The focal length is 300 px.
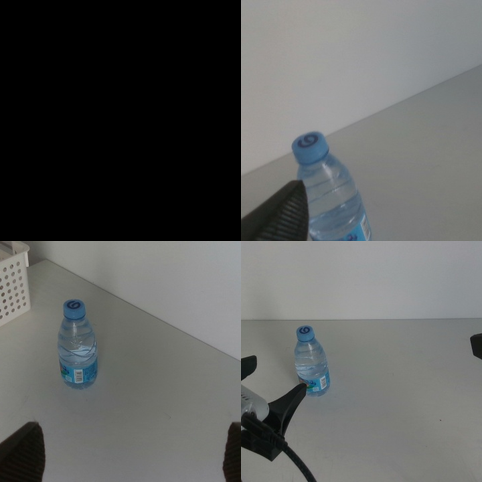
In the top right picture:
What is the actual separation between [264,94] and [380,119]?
0.709 ft

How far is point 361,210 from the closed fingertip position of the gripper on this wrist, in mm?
224

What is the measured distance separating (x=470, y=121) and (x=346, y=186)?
30.2 centimetres

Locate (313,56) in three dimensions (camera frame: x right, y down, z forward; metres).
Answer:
(-0.078, -0.106, 0.514)

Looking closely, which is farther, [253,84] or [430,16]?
[430,16]

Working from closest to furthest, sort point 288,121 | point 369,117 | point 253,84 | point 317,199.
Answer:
point 317,199, point 253,84, point 288,121, point 369,117

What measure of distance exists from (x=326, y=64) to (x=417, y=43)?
0.187m

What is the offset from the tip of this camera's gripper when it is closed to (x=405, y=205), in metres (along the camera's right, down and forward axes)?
(0.042, 0.085, 0.282)

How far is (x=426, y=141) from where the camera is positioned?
1.657 ft

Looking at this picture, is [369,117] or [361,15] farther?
[369,117]

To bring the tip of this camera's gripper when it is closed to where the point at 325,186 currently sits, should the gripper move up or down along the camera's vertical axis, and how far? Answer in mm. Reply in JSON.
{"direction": "down", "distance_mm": 35}

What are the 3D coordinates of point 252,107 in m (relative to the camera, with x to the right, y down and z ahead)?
(-0.173, -0.021, 0.508)

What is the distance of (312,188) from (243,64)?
0.262 m

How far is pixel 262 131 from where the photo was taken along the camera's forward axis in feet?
1.745

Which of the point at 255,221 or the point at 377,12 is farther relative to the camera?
the point at 377,12

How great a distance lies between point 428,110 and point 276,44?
0.967ft

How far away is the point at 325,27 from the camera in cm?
50.0

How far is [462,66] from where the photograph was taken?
666 mm

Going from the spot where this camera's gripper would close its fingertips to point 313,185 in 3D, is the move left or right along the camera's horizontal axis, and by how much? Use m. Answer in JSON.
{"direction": "left", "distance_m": 0.063}

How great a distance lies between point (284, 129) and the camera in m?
0.548

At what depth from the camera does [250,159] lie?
54.3cm

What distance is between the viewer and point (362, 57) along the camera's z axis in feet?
1.808

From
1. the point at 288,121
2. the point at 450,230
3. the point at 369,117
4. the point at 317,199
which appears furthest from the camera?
the point at 369,117

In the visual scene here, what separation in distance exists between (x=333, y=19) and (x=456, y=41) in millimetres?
277

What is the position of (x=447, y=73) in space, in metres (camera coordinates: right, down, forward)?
(0.190, -0.105, 0.655)

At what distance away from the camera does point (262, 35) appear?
0.467 meters

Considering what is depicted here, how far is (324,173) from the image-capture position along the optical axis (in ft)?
0.977
